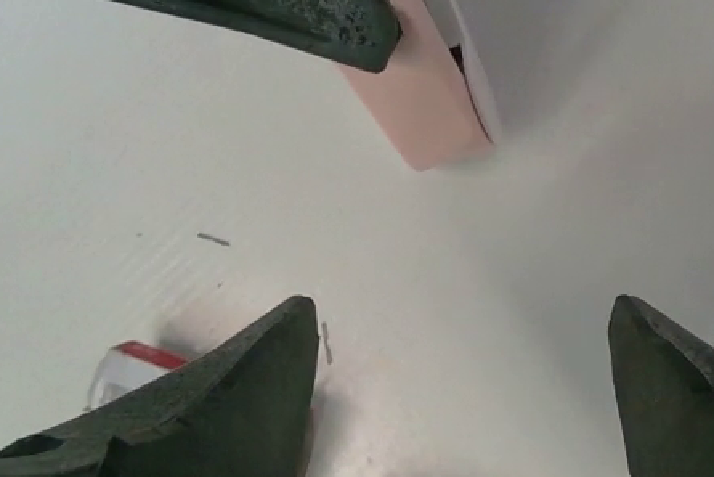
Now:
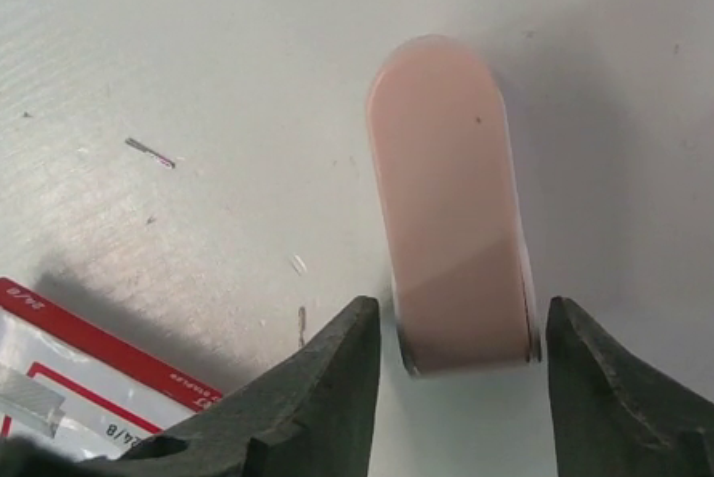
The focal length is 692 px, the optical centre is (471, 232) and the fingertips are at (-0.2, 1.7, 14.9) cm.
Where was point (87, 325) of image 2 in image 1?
[183, 359]
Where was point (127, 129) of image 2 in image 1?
[197, 228]
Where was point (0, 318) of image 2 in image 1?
[128, 359]
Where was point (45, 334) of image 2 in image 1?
[161, 368]
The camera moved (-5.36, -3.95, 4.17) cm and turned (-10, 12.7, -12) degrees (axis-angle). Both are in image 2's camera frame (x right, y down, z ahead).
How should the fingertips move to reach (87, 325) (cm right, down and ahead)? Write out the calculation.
Same point in image 1: (183, 359)
Lens distortion: small
With the camera's turn undone = (183, 359) rotated by (10, -12.7, 12) degrees = (-25, 158)
Parallax in y = 158 - 325 = -167 px
Pixels from centre = 158 - 232 = -74 px
Depth = (focal length * move down - pixels from centre * move ahead) / parallax = (692 * (-3.95) - (-74) * 4.17) / (-167) = (-2733.4 - (-308.58)) / (-167) = -2424.82 / (-167) = 14.5 cm
Right of the camera = (x - centre x) * depth / focal length = (87 - 471) * 14.5 / 692 = -8.0 cm
Down from the camera = (y - centre y) * depth / focal length = (325 - 232) * 14.5 / 692 = 1.9 cm
From the fingertips = (right, down, depth) - fingertips = (-8.0, 1.9, 14.5) - (-0.2, 1.7, 14.9) = (-7.8, 0.2, -0.4) cm
Would closing now pinch that exact spot? no
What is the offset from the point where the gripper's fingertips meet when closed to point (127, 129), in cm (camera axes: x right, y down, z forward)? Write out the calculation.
Same point in image 1: (197, 228)
Lens distortion: small
With the camera's turn undone = (197, 228) rotated by (10, -12.7, 12) degrees = (11, 14)
Parallax in x = 11 - 127 = -116 px
Pixels from centre = 11 - 471 = -460 px
Depth = (focal length * move right - pixels from centre * move ahead) / parallax = (692 * (-5.36) - (-460) * 4.17) / (-116) = (-3709.12 - (-1918.2)) / (-116) = -1790.92 / (-116) = 15.4 cm
Right of the camera = (x - centre x) * depth / focal length = (127 - 471) * 15.4 / 692 = -7.7 cm
Down from the camera = (y - centre y) * depth / focal length = (129 - 232) * 15.4 / 692 = -2.3 cm
From the fingertips = (right, down, depth) - fingertips = (-7.7, -2.3, 15.4) - (-0.2, 1.7, 14.9) = (-7.5, -4.0, 0.5) cm
Would closing now pinch that exact spot? no
